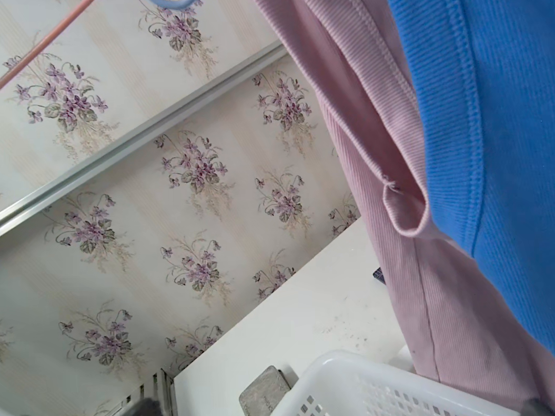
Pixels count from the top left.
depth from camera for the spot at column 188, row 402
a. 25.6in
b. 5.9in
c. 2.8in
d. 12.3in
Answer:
a
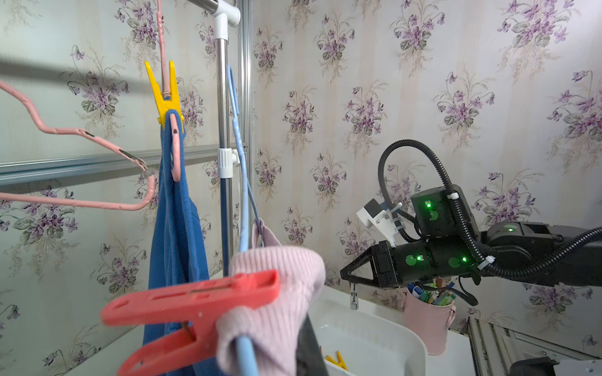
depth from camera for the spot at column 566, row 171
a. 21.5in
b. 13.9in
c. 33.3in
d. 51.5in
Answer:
a
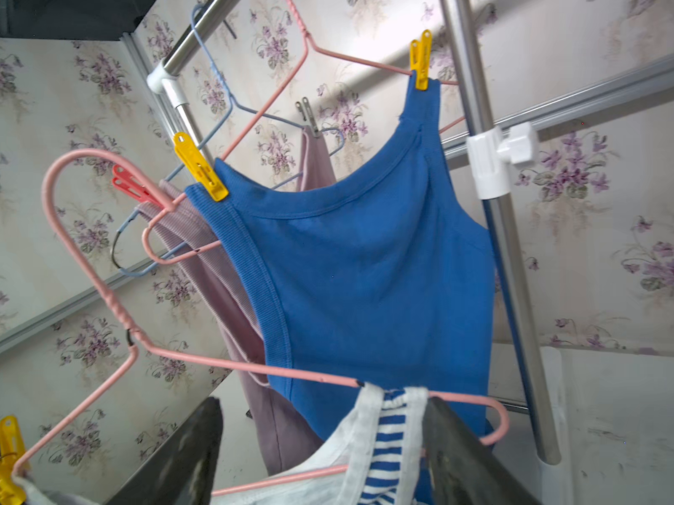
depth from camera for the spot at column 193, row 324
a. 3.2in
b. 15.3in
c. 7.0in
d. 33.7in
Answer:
d
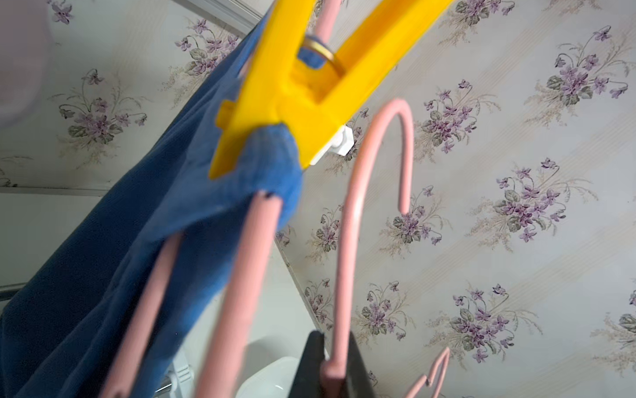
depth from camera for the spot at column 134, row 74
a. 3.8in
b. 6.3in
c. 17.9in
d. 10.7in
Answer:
c
